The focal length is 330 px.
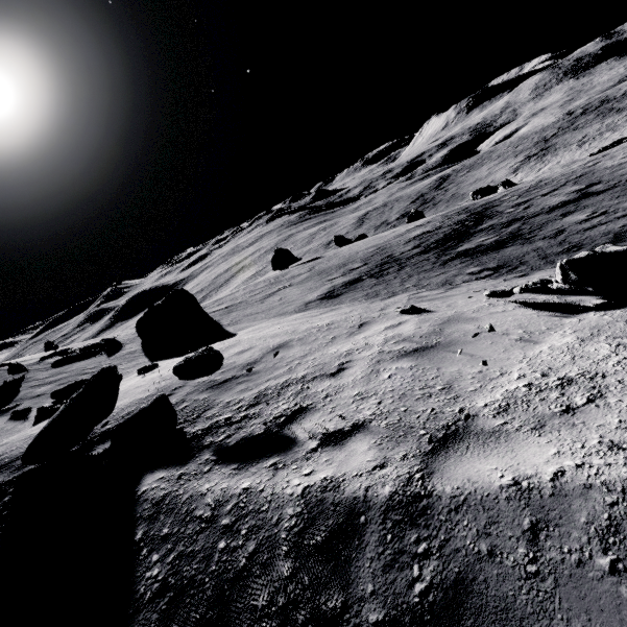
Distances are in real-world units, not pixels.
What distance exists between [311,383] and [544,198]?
19.1 m

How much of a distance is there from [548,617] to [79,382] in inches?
408

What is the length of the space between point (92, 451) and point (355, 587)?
5488 millimetres

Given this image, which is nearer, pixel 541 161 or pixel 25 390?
pixel 25 390

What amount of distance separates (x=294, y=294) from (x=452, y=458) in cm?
1523

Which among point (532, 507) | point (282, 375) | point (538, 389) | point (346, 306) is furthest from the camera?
point (346, 306)

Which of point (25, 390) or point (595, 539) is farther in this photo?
point (25, 390)

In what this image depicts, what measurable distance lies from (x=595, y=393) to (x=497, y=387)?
38.4 inches

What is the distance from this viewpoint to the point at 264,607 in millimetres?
2420

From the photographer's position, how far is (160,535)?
10.8 feet

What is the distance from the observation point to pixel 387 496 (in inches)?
104

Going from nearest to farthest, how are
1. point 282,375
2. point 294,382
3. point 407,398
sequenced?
point 407,398
point 294,382
point 282,375

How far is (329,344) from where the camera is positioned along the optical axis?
7.65 meters

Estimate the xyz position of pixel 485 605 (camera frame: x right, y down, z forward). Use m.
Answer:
(0.97, 1.65, 1.90)

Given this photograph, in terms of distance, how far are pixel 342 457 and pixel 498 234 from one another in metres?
15.9

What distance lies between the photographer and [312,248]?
7342cm

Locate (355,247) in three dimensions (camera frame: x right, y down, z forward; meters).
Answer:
(3.20, -5.01, 25.55)

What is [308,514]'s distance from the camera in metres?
2.83

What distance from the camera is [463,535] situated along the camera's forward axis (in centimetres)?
219

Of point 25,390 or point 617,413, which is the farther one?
point 25,390

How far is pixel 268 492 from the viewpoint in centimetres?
317

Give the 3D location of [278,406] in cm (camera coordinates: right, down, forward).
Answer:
(-54, 142, 511)

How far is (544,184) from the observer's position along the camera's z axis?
845 inches
